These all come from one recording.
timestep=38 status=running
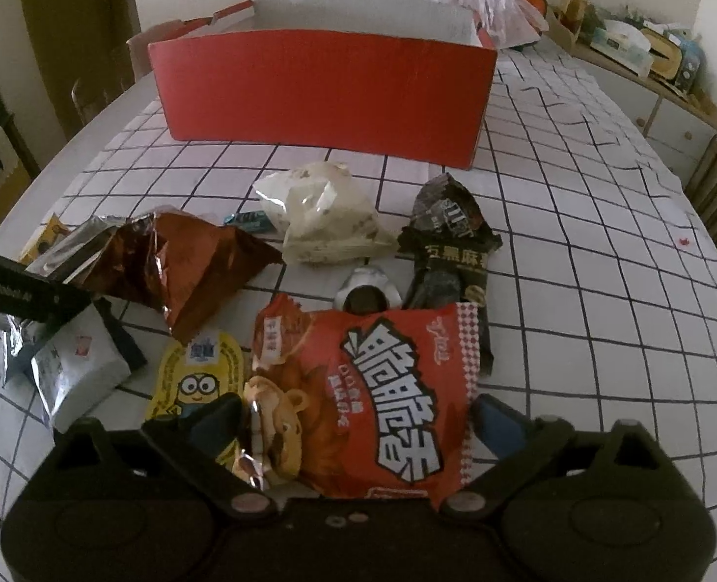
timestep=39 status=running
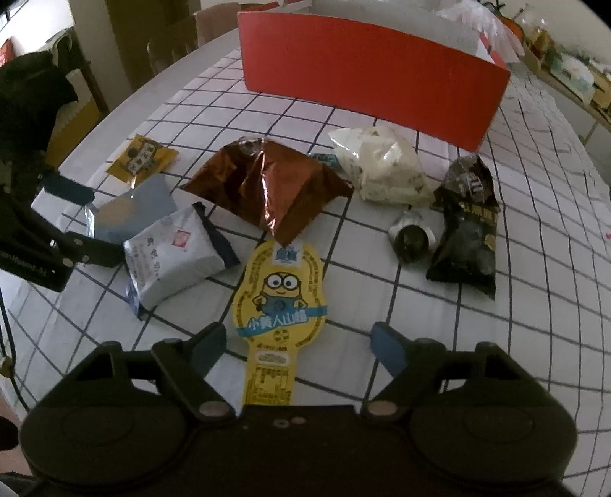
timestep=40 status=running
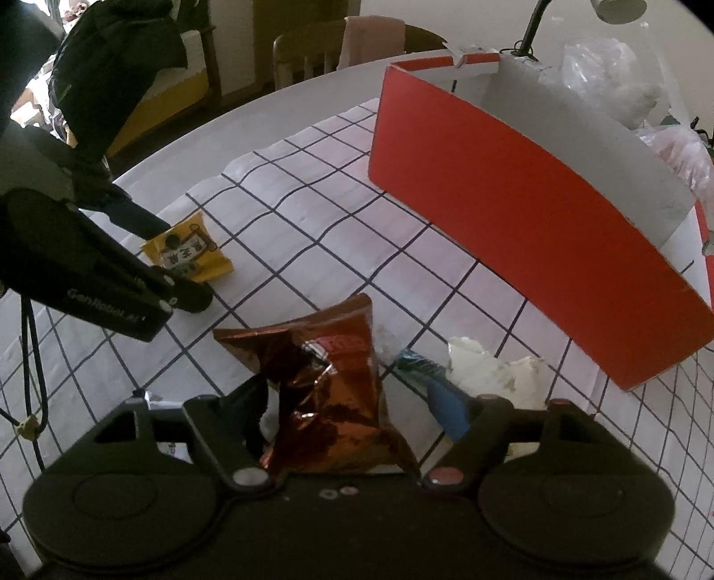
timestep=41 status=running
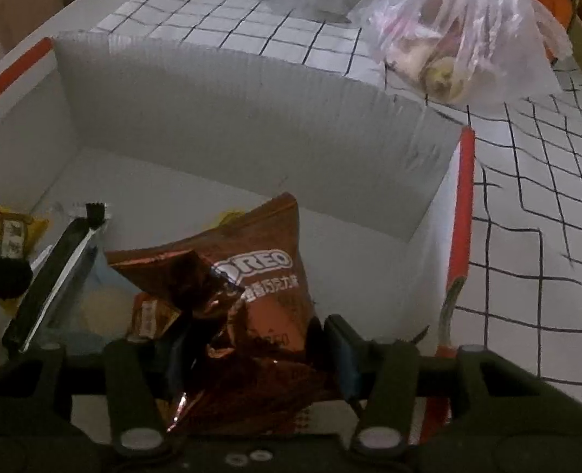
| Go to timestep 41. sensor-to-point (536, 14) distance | 297 millimetres. |
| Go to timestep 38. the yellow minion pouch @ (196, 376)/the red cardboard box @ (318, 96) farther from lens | The red cardboard box. |
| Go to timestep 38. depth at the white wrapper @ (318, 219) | 186 millimetres. |
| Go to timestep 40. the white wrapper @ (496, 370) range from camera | 151 millimetres. |
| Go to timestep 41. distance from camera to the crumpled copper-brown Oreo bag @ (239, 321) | 115 millimetres. |
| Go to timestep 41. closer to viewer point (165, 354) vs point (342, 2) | Point (165, 354). |
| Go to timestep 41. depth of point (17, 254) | 157 millimetres. |
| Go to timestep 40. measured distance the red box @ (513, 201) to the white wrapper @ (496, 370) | 103 millimetres. |
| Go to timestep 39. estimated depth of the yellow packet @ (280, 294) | 162 millimetres. |
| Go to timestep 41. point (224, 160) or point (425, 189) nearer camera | Point (425, 189). |
